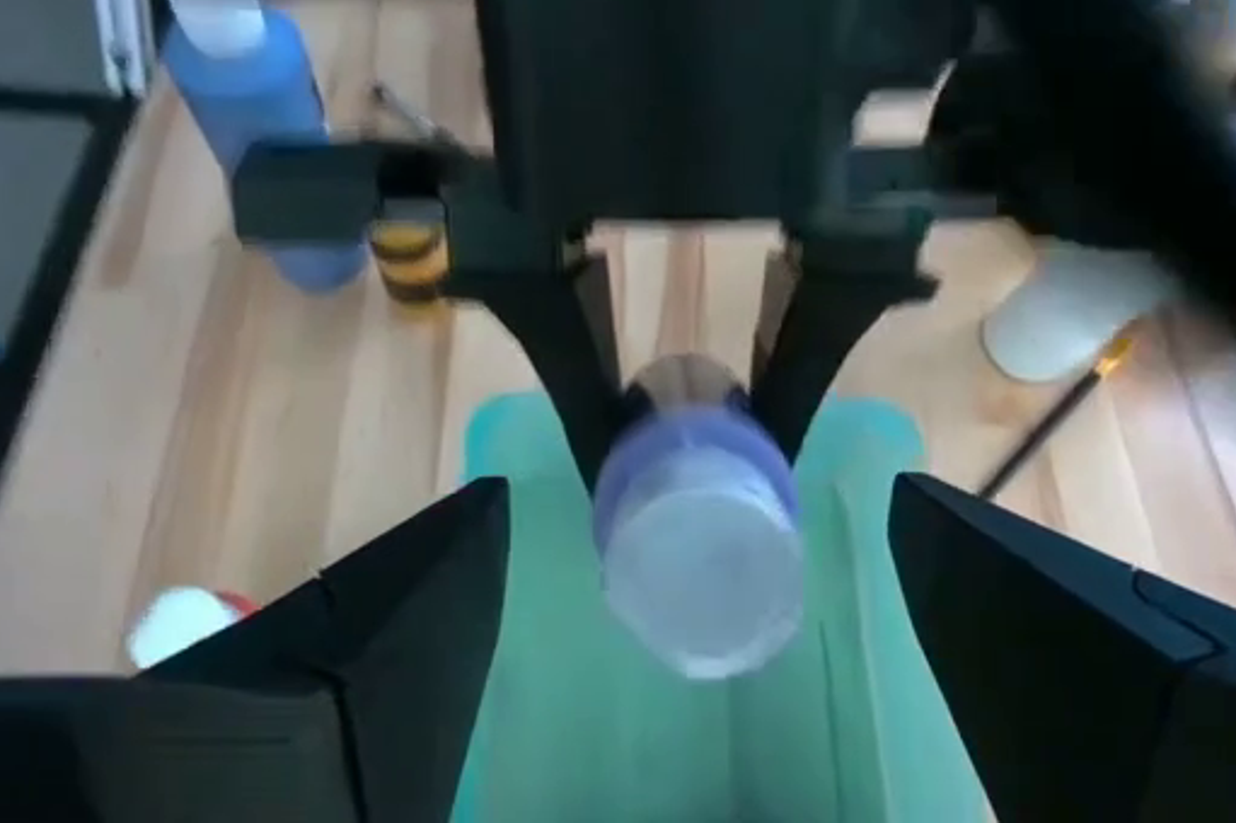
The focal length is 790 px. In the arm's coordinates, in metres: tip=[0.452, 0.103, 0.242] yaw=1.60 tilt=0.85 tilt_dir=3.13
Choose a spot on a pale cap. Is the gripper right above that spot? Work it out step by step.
Pale cap: at (702, 553)
Spot straight below the gripper: (720, 515)
Gap right in the image ≈ -0.003 m
Gap up in the image ≈ -0.007 m
Image right, in the arm's axes = (cos(yaw), sin(yaw)) = (cos(1.60), sin(1.60)) = (-0.029, 1.000)
Image up, in the arm's axes = (-sin(yaw), cos(yaw)) = (-1.000, -0.029)
Move = gap right × image right + gap up × image up = -0.003 × (-0.029, 1.000) + (-0.007) × (-1.000, -0.029) = (0.007, -0.003) m
Goal = tip + move = (0.452, 0.103) + (0.007, -0.003) = (0.459, 0.100) m
Distance to move = √(0.007² + (-0.003)²) = 0.008 m
Lined up (within 0.02 m)? 0.008 < 0.02, so yes
